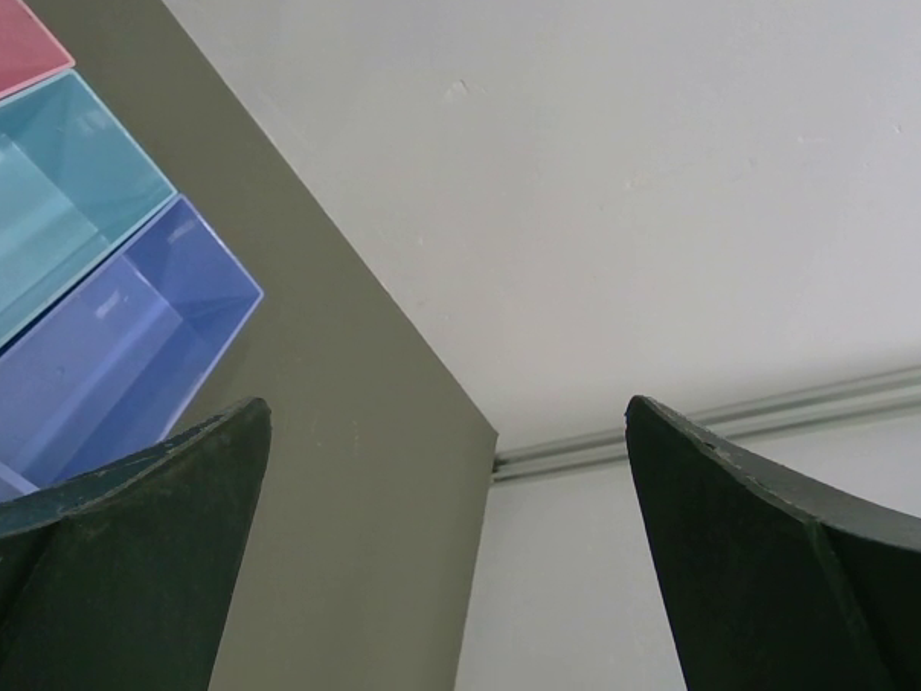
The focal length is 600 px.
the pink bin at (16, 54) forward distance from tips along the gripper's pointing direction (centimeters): 21.0
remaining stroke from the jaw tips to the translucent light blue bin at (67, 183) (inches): 7.6
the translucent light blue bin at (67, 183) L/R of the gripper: left
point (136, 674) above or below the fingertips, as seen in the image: below
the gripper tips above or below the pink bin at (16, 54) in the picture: below
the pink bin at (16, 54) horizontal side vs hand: left
